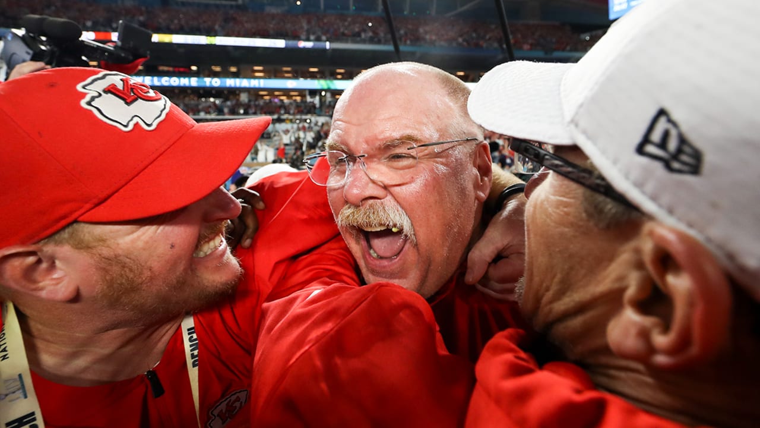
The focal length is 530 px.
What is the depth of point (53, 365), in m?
0.408
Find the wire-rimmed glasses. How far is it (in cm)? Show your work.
Location: (377, 163)
Edges: (309, 172), (478, 140)
Size in the image = sqrt((478 - 309)^2 + (172 - 140)^2) = 172 px
Real size ≈ 15.2 cm
Distance from the camera = focal length * real size / size in the image = 530 * 15.2 / 172 = 46.8 cm
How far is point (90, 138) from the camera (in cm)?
36.4
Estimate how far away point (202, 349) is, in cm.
46.9
